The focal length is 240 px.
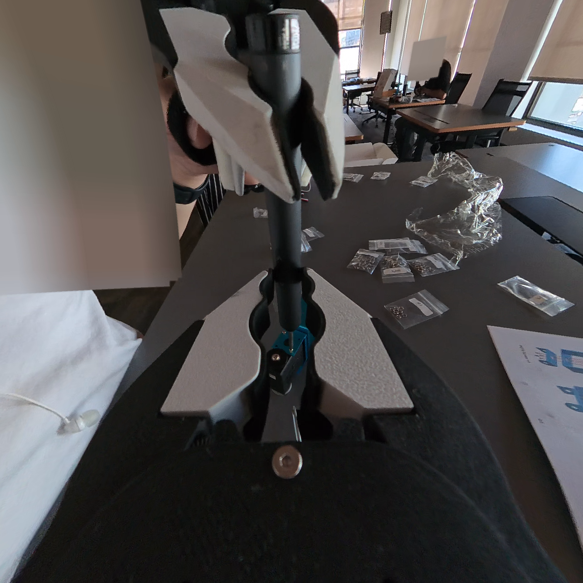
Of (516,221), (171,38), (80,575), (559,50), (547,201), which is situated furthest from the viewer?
(559,50)

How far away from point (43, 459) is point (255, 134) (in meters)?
0.26

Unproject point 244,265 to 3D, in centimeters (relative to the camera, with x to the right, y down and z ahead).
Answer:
(-7.5, -4.2, 39.5)

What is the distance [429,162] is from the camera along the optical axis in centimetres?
67.4

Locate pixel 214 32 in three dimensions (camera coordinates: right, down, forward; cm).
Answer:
(-3.0, -10.1, 9.5)

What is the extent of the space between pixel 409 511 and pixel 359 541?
0.01m

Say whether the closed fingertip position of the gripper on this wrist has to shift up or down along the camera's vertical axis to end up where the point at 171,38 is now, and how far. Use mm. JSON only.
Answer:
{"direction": "up", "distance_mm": 80}

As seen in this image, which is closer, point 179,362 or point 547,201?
point 179,362

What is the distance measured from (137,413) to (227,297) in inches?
11.29

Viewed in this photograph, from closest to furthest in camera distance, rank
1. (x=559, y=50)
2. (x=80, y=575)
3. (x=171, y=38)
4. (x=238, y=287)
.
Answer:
(x=80, y=575)
(x=171, y=38)
(x=238, y=287)
(x=559, y=50)

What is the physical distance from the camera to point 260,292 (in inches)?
4.42

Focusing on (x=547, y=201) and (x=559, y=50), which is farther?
(x=559, y=50)

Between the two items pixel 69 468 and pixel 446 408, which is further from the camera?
pixel 69 468

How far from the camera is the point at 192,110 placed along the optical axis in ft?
0.30

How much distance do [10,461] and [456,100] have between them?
213.09 inches

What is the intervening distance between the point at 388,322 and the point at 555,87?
5497 millimetres

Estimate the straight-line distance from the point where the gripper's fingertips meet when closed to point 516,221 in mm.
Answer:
497

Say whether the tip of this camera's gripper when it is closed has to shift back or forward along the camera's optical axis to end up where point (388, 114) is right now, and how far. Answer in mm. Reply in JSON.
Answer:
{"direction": "forward", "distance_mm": 3541}

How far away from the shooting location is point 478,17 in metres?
4.31

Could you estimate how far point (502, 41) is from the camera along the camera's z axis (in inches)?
147.58

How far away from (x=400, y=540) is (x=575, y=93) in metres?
5.43

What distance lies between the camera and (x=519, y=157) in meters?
1.75

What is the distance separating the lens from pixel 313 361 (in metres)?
0.08

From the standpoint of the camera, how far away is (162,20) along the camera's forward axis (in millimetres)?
95

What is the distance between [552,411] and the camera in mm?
202

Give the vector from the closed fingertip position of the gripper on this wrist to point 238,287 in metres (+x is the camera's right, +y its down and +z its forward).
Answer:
(-0.076, 0.008, 0.204)

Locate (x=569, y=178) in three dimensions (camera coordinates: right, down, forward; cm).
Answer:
(162.8, -66.4, 143.1)
